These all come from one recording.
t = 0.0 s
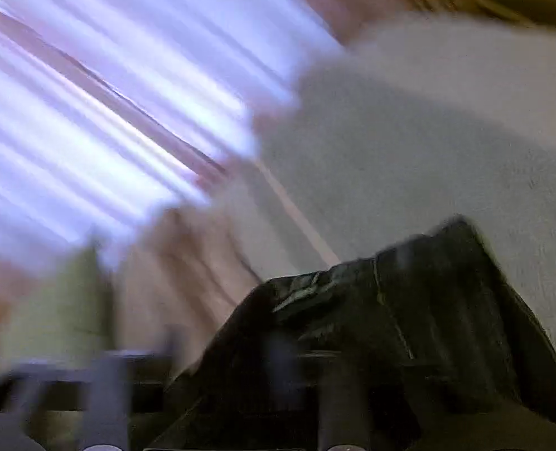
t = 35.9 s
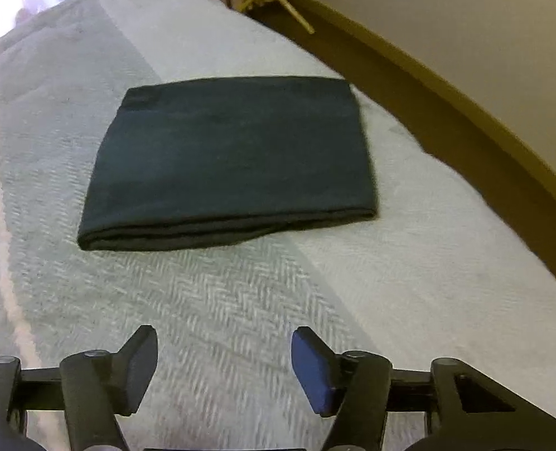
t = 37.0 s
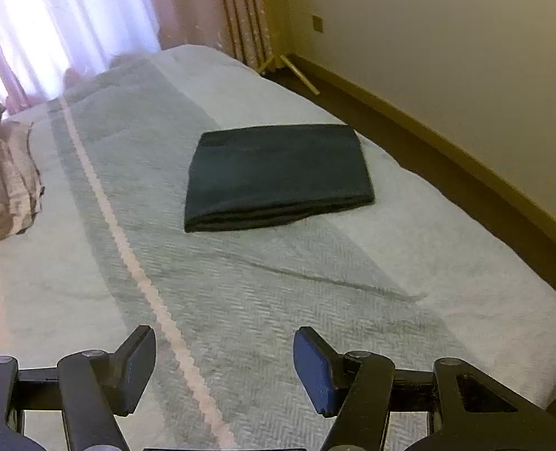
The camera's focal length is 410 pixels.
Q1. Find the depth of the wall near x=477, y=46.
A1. ~130.9 cm

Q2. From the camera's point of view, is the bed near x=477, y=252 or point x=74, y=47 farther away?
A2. Point x=74, y=47

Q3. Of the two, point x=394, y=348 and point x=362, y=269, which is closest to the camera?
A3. Point x=394, y=348

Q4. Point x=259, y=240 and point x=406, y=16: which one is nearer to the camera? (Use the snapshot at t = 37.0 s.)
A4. Point x=259, y=240

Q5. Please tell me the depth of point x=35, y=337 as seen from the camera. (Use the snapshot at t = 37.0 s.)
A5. ~59.9 cm

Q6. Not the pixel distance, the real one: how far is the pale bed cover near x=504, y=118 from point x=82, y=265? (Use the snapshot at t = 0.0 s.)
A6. ~79.8 cm

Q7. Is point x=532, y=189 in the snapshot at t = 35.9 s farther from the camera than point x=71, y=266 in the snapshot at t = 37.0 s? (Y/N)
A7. Y

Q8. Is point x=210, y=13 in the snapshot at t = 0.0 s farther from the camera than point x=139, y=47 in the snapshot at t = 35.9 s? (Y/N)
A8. Y

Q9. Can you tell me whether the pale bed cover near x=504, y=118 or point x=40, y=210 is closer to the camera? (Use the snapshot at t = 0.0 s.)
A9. The pale bed cover near x=504, y=118

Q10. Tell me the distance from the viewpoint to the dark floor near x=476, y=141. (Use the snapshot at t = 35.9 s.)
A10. ~134.4 cm

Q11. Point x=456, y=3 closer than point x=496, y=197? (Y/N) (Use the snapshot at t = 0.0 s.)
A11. N

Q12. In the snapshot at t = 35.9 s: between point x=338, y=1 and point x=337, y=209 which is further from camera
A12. Point x=338, y=1

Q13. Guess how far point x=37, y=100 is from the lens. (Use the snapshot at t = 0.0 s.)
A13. ~127.2 cm

